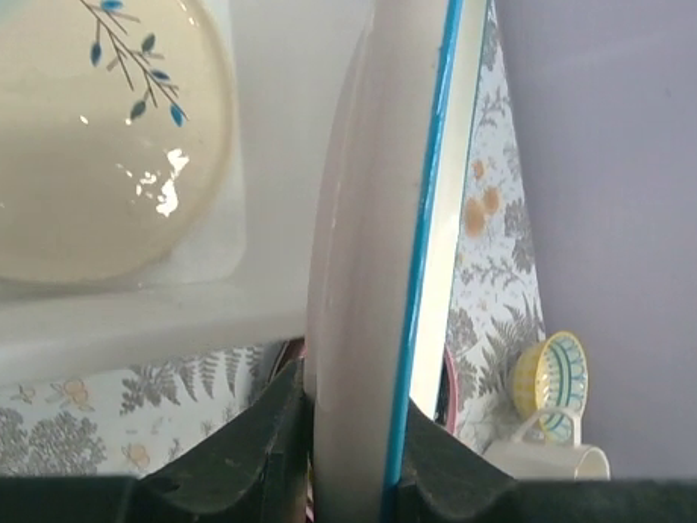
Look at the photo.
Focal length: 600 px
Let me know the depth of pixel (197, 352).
Pixel (197, 352) is at a depth of 218 mm.
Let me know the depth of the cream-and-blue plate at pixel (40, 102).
The cream-and-blue plate at pixel (40, 102) is at a depth of 305 mm.
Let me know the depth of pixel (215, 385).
Pixel (215, 385) is at a depth of 411 mm.
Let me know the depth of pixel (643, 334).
Pixel (643, 334) is at a depth of 697 mm.
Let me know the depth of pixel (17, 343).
Pixel (17, 343) is at a depth of 182 mm.
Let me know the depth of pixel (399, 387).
Pixel (399, 387) is at a depth of 87 mm.
